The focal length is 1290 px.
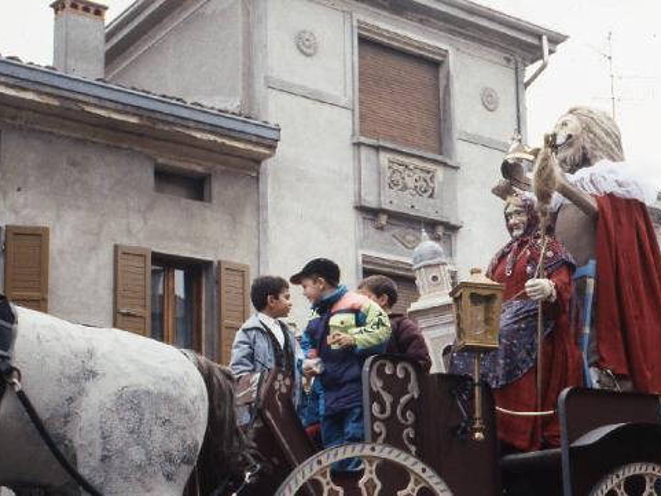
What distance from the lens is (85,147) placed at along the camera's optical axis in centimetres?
1407

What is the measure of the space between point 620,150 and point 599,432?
1893 millimetres

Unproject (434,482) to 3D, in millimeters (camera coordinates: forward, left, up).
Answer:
(5102, -414, -932)

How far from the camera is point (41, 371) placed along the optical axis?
14.0 ft

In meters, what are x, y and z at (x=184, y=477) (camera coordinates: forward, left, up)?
(4.45, 0.50, -0.79)

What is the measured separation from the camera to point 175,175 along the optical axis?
1502cm

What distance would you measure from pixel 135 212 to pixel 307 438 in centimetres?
910

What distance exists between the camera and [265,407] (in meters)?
5.44

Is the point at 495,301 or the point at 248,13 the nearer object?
the point at 495,301

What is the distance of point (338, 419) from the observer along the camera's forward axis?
6.08 meters

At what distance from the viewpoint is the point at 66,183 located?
13886mm

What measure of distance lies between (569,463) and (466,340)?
2.30 ft

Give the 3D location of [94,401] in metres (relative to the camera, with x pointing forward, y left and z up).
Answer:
(4.31, 0.79, -0.51)

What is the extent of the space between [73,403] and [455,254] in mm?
13264

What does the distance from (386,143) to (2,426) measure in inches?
510

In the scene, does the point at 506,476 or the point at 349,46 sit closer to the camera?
the point at 506,476

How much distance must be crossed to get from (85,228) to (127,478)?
32.4ft

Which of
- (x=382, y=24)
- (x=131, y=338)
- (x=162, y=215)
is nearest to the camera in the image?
(x=131, y=338)

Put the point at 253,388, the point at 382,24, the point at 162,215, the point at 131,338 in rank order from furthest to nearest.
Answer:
the point at 382,24, the point at 162,215, the point at 253,388, the point at 131,338

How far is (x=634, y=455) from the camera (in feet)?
19.7

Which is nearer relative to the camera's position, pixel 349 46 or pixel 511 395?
pixel 511 395

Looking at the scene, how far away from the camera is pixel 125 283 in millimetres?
13966

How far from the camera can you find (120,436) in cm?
431
